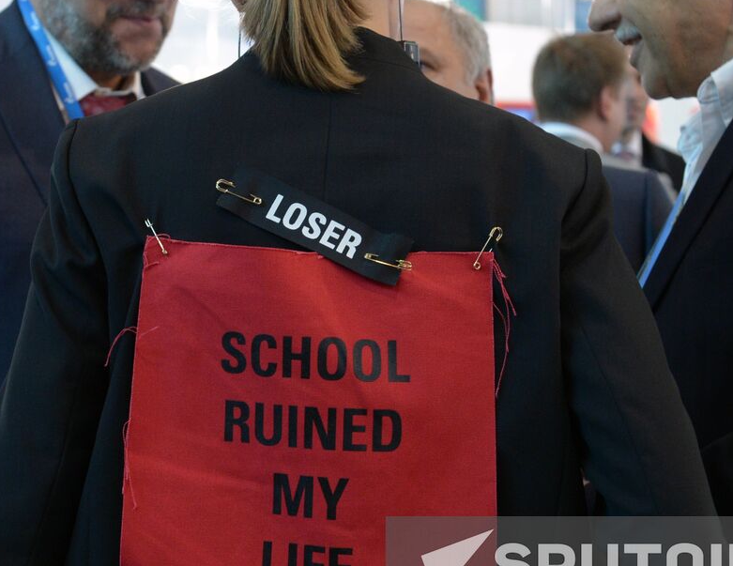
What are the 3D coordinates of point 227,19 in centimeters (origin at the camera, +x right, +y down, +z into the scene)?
(-97, -183, 837)

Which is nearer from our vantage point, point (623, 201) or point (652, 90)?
point (652, 90)

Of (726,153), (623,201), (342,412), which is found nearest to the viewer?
(342,412)

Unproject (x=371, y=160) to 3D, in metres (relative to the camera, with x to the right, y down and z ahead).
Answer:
(0.00, -0.12, 1.13)

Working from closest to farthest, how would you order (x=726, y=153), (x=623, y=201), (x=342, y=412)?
(x=342, y=412) < (x=726, y=153) < (x=623, y=201)

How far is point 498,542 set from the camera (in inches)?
45.3

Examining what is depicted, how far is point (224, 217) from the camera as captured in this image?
1.15m

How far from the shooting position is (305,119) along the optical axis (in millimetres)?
1149

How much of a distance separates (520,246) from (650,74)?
0.83m

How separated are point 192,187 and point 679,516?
21.8 inches

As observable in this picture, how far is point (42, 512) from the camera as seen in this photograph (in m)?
1.19

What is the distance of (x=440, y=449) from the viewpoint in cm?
112

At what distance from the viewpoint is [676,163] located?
13.9ft

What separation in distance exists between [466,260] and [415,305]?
0.06m

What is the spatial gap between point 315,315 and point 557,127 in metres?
2.92

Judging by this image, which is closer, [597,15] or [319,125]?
[319,125]

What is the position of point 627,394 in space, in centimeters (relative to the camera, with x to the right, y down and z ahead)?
(24, 10, 113)

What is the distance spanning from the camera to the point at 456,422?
44.1 inches

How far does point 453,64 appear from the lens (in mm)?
2677

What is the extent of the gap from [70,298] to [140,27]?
0.98m

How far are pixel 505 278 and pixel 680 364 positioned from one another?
589 mm

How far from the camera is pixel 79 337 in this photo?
1189 mm

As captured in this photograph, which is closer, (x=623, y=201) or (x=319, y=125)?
(x=319, y=125)
